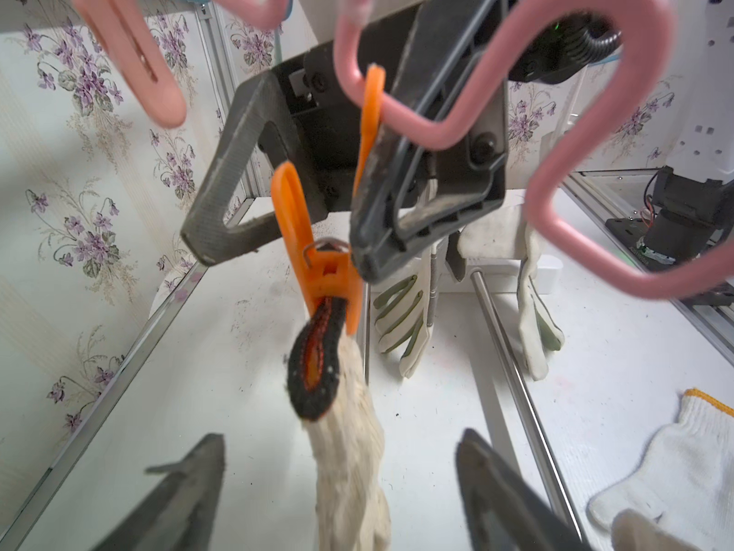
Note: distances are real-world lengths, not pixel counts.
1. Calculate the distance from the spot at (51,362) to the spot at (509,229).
It comes to 52.0 centimeters.
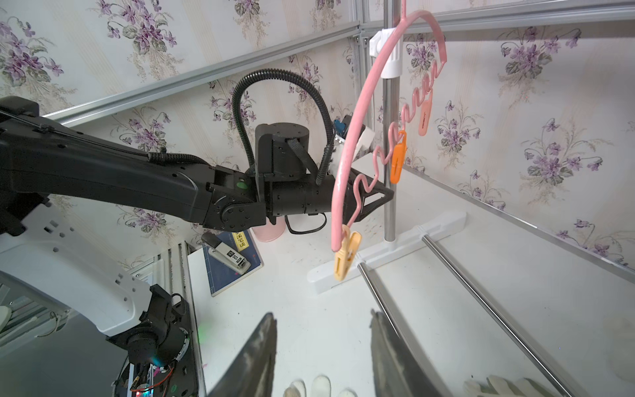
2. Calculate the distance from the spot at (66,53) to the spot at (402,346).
It comes to 68.9 centimeters.
